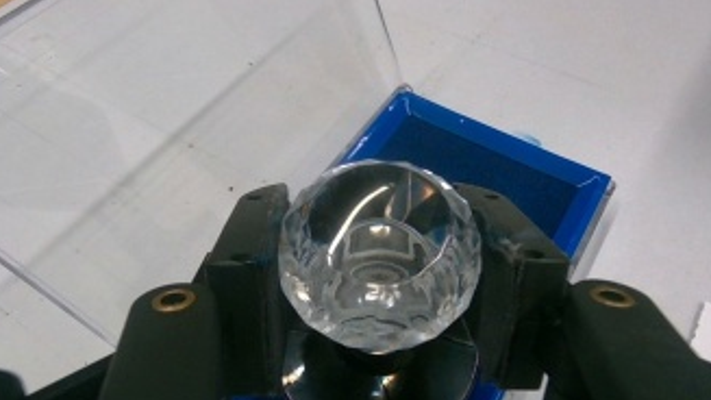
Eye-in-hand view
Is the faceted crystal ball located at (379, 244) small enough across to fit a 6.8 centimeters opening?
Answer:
Yes
